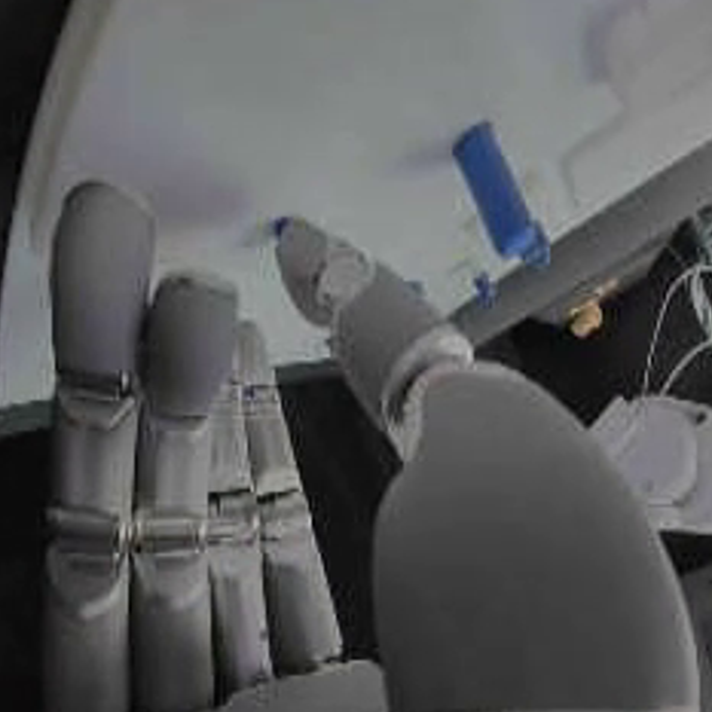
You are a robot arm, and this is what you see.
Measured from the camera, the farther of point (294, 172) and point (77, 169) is point (294, 172).
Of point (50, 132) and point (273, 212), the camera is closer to point (50, 132).
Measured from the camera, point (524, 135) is 7.0 inches away.
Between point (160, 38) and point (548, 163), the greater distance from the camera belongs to point (548, 163).
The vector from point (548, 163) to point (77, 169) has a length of 8.7 inches.
